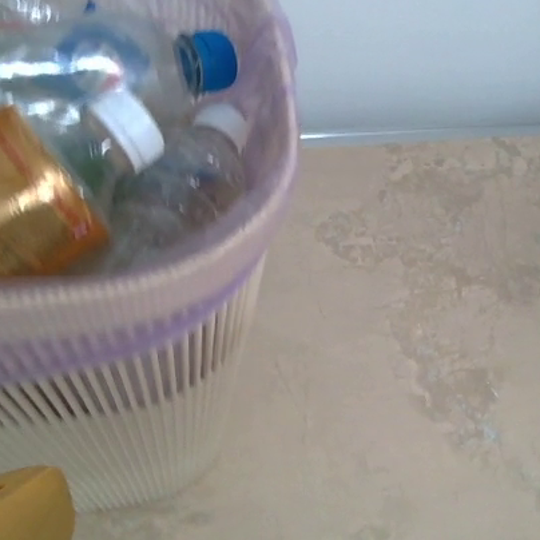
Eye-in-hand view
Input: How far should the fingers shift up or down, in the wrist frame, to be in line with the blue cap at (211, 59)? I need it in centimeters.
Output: 6.3 centimeters up.
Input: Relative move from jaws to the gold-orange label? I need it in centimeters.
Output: Go 10.4 centimeters to the left, 2.0 centimeters up and 9.9 centimeters forward.
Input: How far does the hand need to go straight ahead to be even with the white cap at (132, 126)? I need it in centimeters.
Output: The white cap at (132, 126): 14.2 centimeters.
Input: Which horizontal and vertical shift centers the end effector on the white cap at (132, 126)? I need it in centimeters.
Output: 7.5 centimeters to the left and 4.1 centimeters up to line up with the white cap at (132, 126).
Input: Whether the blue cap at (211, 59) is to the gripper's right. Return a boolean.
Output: false
